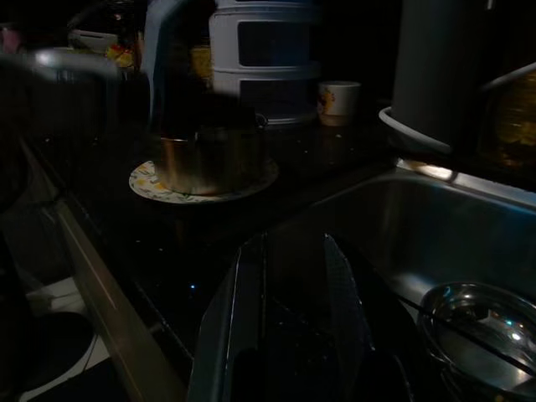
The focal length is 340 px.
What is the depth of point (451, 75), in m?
0.482
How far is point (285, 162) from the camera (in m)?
0.517
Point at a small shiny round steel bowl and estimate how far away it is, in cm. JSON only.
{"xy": [488, 313], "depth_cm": 44.8}
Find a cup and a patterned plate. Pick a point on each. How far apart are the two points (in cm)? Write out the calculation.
Cup: pixel (337, 95), depth ≈ 67.2 cm
Patterned plate: pixel (144, 183), depth ≈ 41.8 cm
Offset across the image ≈ 34.8 cm
Depth offset = 67.2 - 41.8 = 25.4 cm
Total distance = √(offset across the image² + depth offset²) = √(34.8² + 25.4²) = 43.1 cm
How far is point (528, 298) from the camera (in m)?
0.455
